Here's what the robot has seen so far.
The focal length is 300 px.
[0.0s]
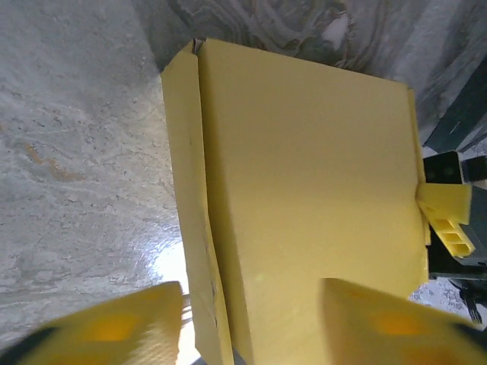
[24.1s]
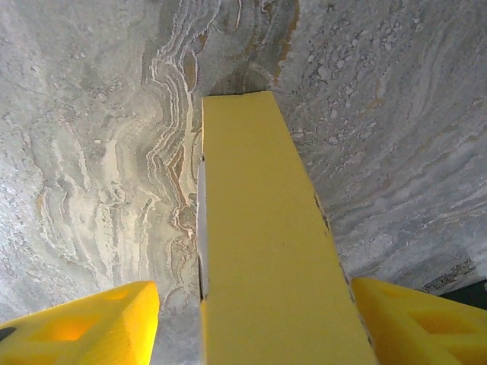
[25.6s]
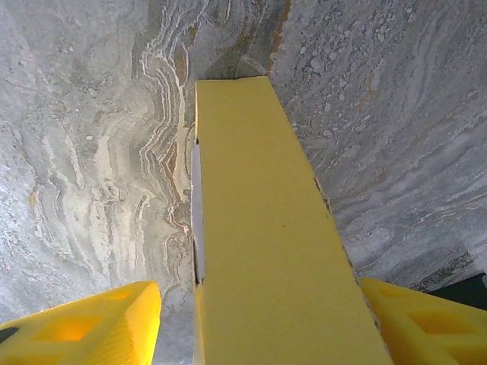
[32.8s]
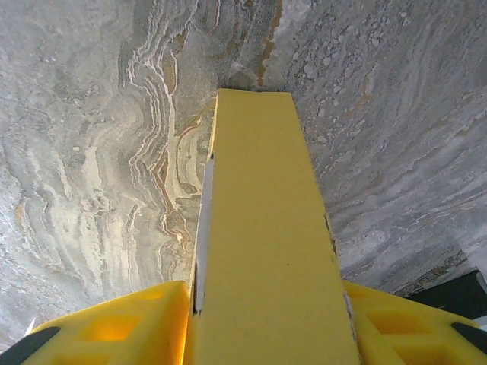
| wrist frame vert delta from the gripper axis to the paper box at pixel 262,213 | Up: 32 mm. |
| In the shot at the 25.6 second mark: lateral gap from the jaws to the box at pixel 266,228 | Right: 4 mm. |
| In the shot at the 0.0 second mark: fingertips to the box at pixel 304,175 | 70 mm. |
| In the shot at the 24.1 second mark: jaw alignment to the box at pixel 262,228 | Right: 3 mm and up: 29 mm. |
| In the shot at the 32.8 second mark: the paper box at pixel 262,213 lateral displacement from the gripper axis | Right: 3 mm. |
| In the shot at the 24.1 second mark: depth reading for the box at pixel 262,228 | 75 mm. |
